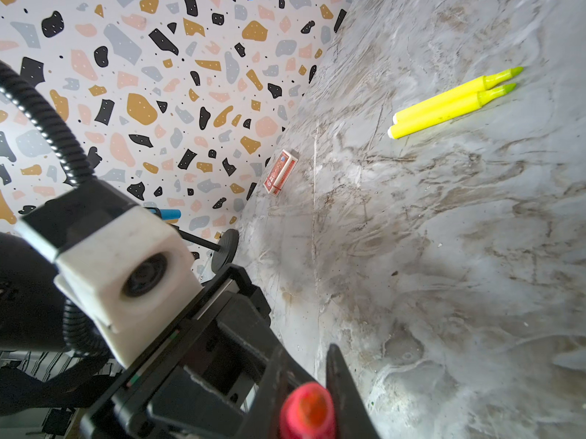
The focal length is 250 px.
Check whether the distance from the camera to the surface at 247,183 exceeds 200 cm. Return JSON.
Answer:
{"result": false}
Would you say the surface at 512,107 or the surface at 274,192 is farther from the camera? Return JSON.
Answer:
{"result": "surface at 274,192"}
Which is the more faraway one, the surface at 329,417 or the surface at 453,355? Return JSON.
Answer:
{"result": "surface at 453,355"}
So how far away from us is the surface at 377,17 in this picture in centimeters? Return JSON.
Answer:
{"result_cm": 45.7}
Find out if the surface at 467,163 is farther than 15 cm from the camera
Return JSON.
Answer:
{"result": true}
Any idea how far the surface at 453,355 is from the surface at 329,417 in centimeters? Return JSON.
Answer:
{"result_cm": 16.2}
